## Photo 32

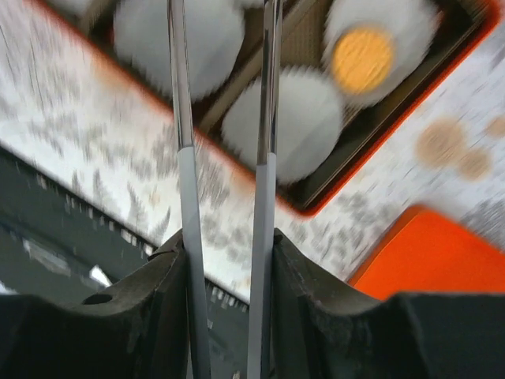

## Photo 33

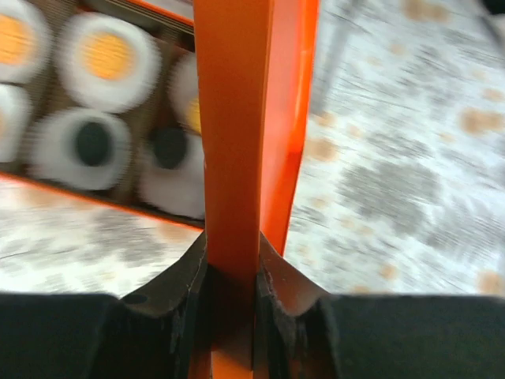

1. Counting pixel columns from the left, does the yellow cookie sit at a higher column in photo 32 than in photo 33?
yes
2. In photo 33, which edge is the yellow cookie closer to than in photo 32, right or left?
left
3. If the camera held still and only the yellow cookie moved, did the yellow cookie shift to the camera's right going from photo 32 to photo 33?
no
